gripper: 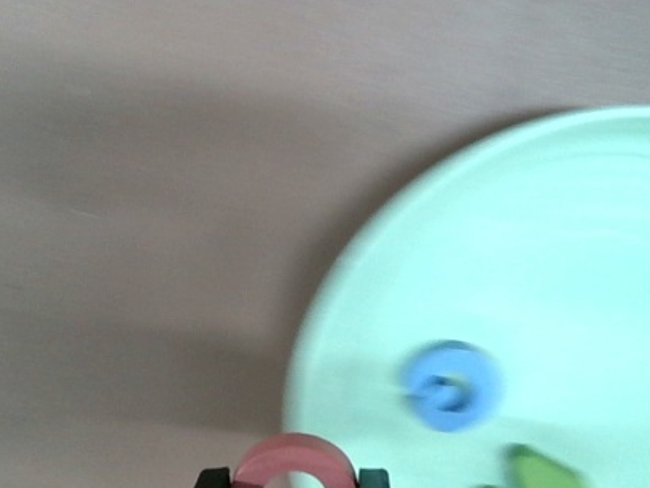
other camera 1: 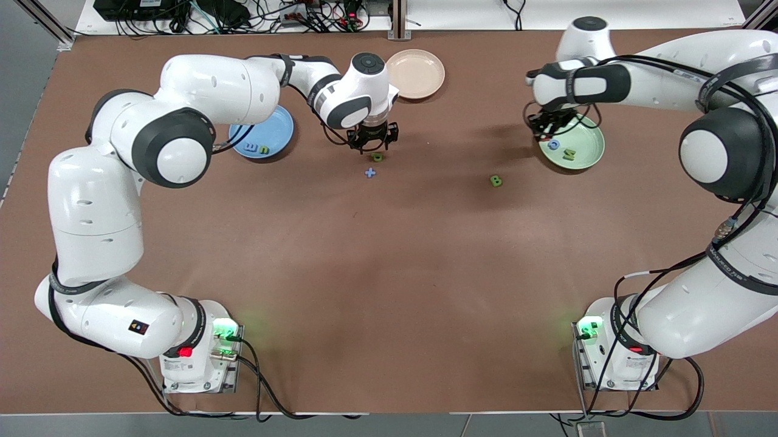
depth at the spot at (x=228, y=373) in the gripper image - 9 inches
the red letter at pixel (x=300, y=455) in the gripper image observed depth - 6 inches
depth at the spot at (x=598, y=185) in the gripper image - 8 inches
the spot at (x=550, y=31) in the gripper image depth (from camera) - 8 inches
